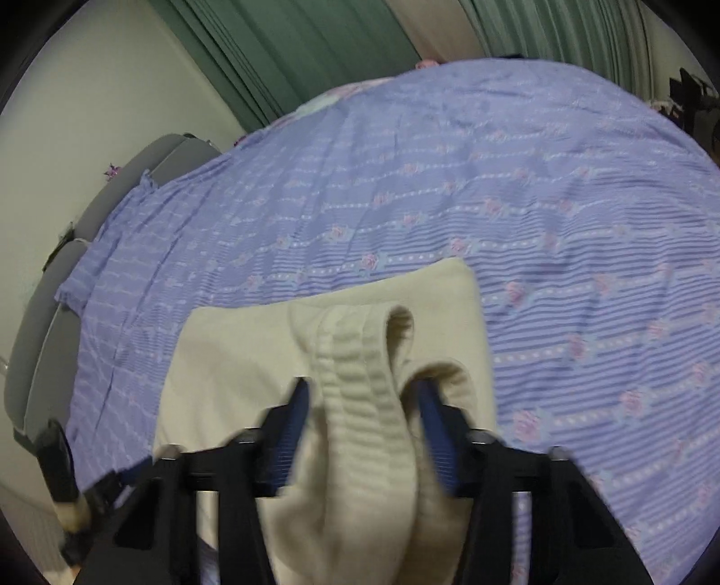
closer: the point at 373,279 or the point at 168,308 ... The point at 373,279
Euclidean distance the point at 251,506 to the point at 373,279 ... 22.0 cm
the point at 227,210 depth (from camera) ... 54.4 cm
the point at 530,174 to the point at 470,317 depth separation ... 7.8 cm
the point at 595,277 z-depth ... 16.7 cm
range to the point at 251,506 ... 4.9 cm
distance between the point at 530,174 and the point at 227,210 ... 58.4 cm
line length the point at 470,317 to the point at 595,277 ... 12.2 cm
